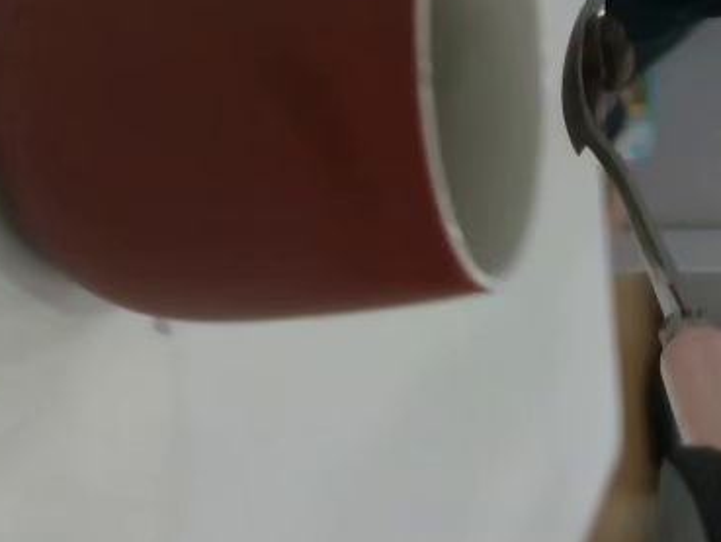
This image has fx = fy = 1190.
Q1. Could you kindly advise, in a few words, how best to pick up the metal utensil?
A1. Grip it by its pink handle.

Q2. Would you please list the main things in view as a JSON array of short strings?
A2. ["red cup", "spoon", "white surface"]

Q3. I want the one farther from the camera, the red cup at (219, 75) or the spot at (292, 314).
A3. spot at (292, 314)

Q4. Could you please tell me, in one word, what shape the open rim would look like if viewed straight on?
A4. Circular

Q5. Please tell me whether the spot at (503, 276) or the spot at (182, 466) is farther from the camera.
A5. spot at (182, 466)

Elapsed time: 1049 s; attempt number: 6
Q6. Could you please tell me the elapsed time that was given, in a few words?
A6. 1049 s

